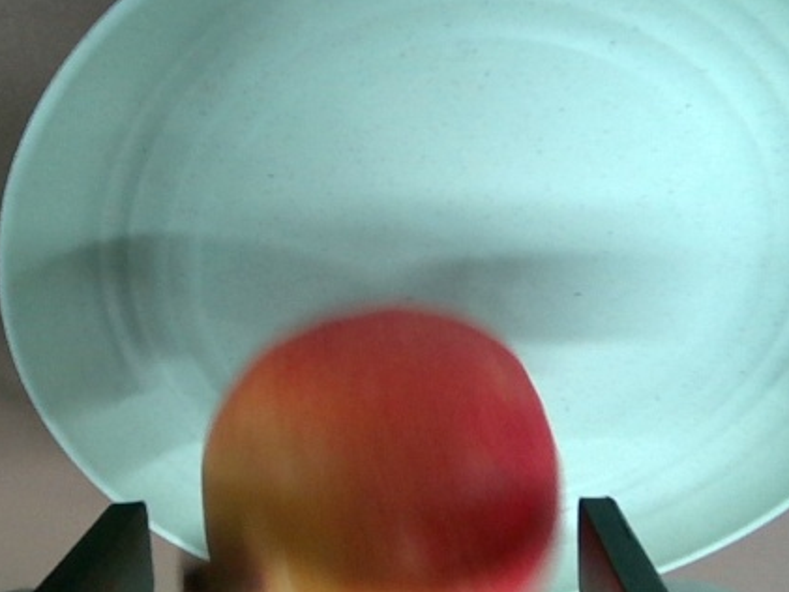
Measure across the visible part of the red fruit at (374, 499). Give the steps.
Physical size ≈ 7.6 cm
Edge pixels: (203, 475), (554, 525)
Apparent size = √((554 - 203)² + (525 - 475)²) = 355 px
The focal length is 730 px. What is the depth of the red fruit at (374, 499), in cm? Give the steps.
Depth = focal length · physical size / apparent size = 730 · 7.6 / 355 = 15.6 cm
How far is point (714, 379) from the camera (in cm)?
20.3
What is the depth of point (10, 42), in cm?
15.2
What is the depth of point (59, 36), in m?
0.15
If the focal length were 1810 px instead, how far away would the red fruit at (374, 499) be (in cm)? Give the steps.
Depth = focal length · physical size / apparent size = 1810 · 7.6 / 355 = 38.7 cm
